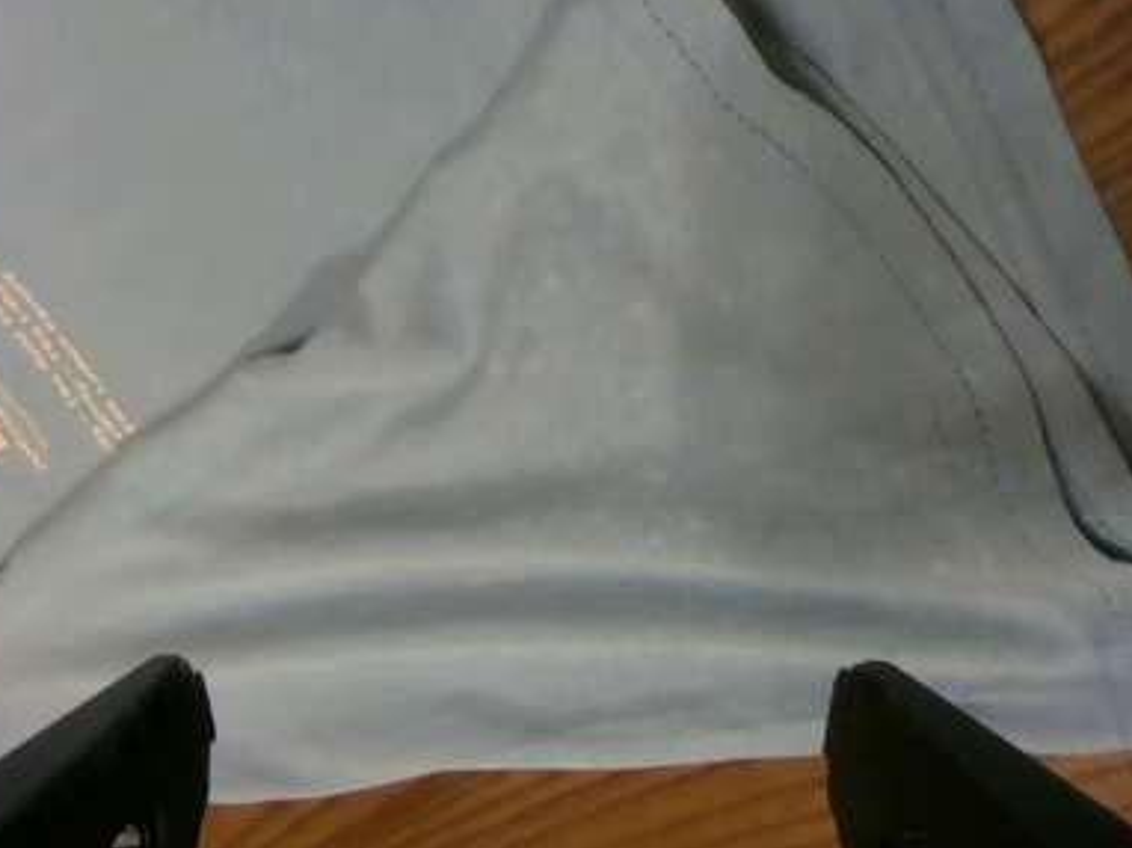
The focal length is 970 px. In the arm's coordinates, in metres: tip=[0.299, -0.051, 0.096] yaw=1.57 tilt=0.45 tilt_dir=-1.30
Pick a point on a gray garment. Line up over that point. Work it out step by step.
Gray garment: pixel (674, 455)
Where the gripper would land: (759, 283)
Offset right in the picture ≈ -0.013 m
Offset up in the picture ≈ -0.043 m
Picture right, in the arm's axes = (cos(yaw), sin(yaw)) = (cos(1.57), sin(1.57)) = (0.001, 1.000)
Picture up, in the arm's axes = (-sin(yaw), cos(yaw)) = (-1.000, 0.001)
Move = offset right · picture right + offset up · picture up = -0.013 · (0.001, 1.000) + (-0.043) · (-1.000, 0.001) = (0.043, -0.013) m
Goal = tip + move = (0.299, -0.051) + (0.043, -0.013) = (0.342, -0.064) m
Distance to move = √(0.043² + (-0.013)²) = 0.045 m
Lined up already (within 0.02 m)? 0.045 ≥ 0.02, so no
